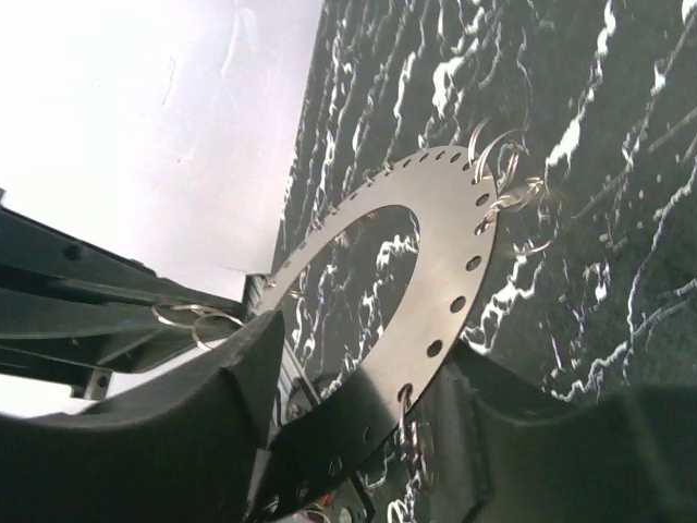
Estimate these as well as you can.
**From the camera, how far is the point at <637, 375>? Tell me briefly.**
22 cm or so.

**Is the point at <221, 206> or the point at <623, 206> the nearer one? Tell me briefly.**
Closer: the point at <623, 206>

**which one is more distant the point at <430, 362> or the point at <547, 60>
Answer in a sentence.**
That's the point at <547, 60>.

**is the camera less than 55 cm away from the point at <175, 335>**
yes

